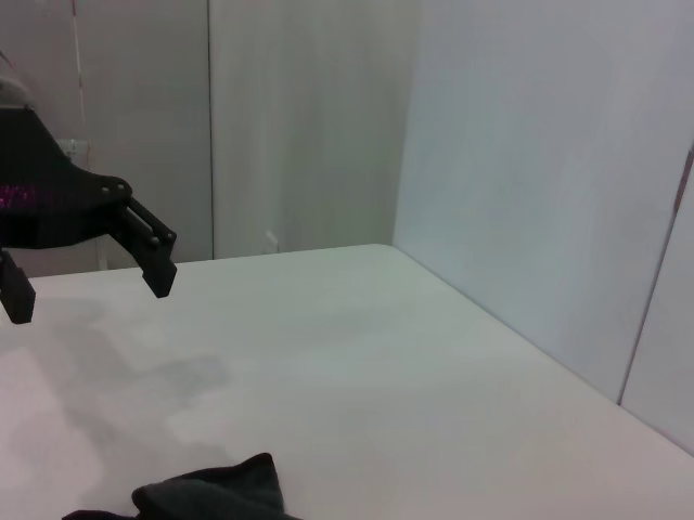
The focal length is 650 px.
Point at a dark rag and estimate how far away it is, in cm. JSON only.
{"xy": [242, 492], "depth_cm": 40.9}
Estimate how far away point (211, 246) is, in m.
1.844
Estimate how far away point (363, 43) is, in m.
1.116
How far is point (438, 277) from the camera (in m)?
0.764
